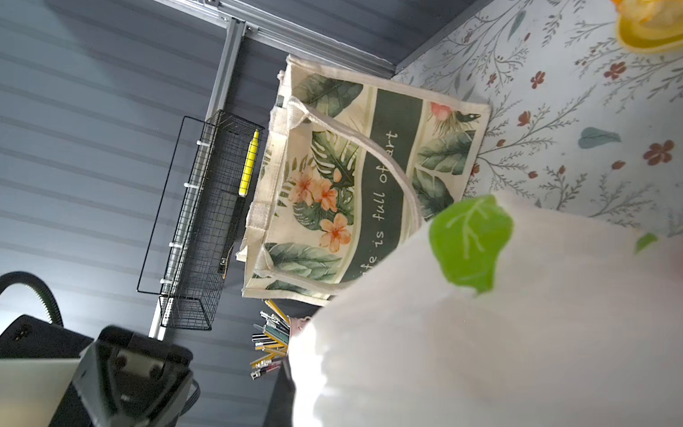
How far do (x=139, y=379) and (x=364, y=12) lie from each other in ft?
2.10

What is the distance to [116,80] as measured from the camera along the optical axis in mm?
568

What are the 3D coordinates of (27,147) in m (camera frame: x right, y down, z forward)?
(-0.626, -0.123, 0.522)

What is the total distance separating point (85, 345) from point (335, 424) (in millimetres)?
271

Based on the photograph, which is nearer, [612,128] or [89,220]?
[612,128]

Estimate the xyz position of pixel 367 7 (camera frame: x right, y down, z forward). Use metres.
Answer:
(0.046, -0.368, 0.574)

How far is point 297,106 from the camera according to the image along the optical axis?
0.30 meters

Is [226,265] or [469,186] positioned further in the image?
[226,265]

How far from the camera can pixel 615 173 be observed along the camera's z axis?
0.874 feet

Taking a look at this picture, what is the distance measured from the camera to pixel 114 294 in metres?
0.59

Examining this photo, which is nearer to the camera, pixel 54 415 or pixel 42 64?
pixel 54 415

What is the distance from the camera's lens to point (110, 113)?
56.8 cm

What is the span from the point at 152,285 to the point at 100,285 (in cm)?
10.3

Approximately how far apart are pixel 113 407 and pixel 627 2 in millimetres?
404

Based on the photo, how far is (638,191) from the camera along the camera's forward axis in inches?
9.87

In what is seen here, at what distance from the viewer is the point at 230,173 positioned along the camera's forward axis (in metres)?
0.65

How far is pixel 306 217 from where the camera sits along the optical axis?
323mm

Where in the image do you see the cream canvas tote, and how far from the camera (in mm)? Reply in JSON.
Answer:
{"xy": [353, 179], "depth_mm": 364}
